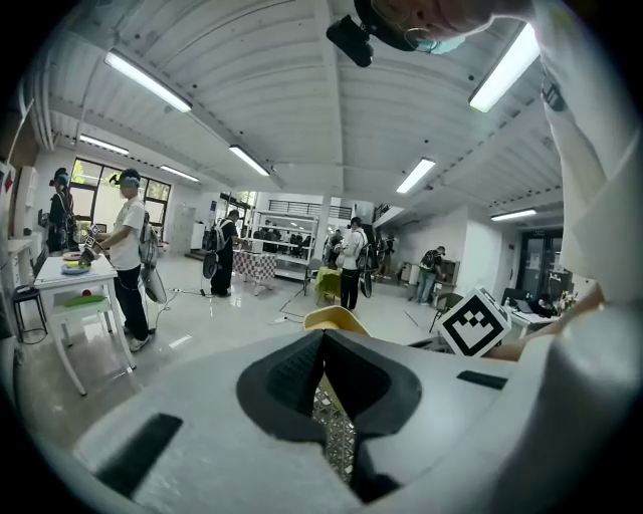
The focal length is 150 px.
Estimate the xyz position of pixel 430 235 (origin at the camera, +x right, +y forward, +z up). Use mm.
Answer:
(3566, 4395, 676)

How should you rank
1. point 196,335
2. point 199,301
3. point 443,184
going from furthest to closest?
point 443,184
point 199,301
point 196,335

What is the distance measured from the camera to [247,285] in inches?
122.33

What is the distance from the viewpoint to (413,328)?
2.20m

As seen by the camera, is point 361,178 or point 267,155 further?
point 361,178

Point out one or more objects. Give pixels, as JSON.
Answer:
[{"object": "container", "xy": [334, 320]}]

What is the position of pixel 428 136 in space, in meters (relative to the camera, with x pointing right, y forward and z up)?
(1.467, 1.519, 1.671)

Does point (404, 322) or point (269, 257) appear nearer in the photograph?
point (404, 322)

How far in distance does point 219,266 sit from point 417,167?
3436mm

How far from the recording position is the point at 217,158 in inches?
110.74

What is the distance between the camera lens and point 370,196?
4170mm

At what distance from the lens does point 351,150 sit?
2346 mm

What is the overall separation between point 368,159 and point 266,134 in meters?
1.89

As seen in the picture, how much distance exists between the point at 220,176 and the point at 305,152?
3.05 metres

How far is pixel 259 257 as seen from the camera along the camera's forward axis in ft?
8.58

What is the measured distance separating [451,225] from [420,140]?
300.2 cm

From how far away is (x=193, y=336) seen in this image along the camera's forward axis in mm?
1212

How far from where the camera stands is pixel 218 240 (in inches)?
83.13
